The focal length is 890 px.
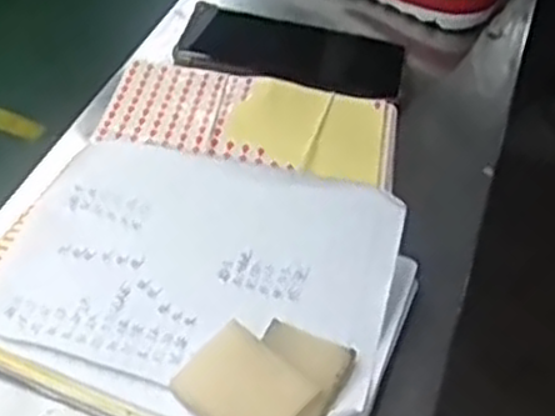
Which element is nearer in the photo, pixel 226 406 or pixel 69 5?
pixel 226 406

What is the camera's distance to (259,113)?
1.951ft

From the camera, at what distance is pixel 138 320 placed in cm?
45.7

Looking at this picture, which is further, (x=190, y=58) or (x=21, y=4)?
(x=21, y=4)

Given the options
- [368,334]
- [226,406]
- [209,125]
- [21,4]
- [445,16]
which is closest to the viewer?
[226,406]

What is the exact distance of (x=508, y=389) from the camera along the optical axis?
138.9cm

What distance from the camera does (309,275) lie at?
0.477 meters

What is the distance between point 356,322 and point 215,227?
9.5 centimetres

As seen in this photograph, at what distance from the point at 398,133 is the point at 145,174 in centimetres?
18.8

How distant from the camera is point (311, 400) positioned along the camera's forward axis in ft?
1.369

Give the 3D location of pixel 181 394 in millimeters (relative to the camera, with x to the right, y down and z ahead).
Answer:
(-46, 90, 429)

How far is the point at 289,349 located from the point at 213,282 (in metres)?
0.062

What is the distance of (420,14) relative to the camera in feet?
2.372

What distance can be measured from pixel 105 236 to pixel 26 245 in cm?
4.3

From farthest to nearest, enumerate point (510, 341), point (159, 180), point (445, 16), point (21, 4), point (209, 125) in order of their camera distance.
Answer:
point (510, 341) → point (21, 4) → point (445, 16) → point (209, 125) → point (159, 180)

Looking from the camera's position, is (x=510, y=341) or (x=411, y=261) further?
(x=510, y=341)

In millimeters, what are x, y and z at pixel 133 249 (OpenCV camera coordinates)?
(-79, 23, 487)

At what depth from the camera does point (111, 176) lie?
513 mm

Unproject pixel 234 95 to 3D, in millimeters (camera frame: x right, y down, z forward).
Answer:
(-29, -76, 602)

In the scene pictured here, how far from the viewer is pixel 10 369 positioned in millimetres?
426

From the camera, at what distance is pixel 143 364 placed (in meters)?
0.437

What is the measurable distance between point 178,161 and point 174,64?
5.23 inches

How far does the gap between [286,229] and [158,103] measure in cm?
16.3
